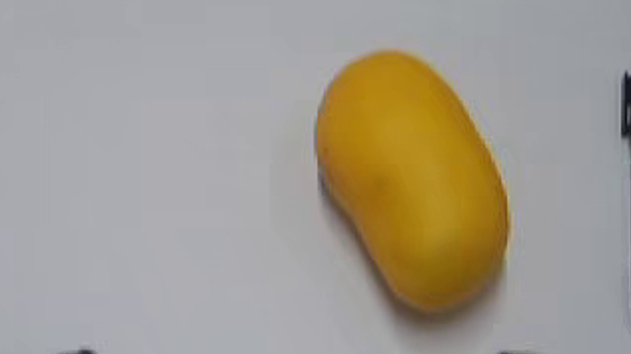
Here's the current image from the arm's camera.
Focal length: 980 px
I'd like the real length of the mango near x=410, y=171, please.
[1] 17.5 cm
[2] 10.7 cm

[2] 10.7 cm

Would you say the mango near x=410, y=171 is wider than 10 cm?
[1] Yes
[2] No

[2] No

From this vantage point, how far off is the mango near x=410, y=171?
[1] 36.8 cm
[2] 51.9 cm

[1] 36.8 cm

